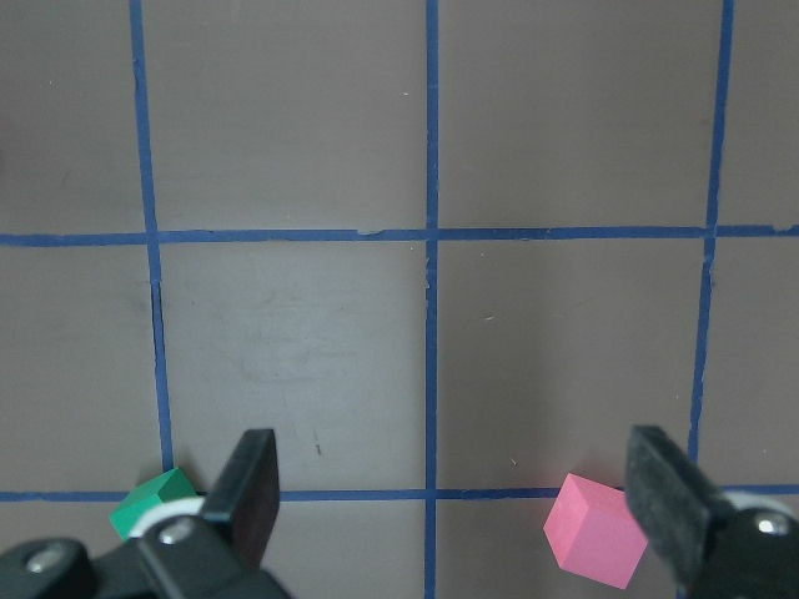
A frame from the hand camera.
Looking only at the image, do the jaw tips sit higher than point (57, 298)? No.
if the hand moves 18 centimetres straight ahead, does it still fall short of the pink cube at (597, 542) Yes.
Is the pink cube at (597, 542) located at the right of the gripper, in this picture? Yes.
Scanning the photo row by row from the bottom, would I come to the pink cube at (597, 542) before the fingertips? Yes.
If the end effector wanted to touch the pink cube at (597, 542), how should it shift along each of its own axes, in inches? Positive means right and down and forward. [5.3, 8.7, 10.9]
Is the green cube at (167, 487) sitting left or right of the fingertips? left
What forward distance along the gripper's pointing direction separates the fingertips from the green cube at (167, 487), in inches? 11.8
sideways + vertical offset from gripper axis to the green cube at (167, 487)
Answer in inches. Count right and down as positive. [-8.8, 7.5]
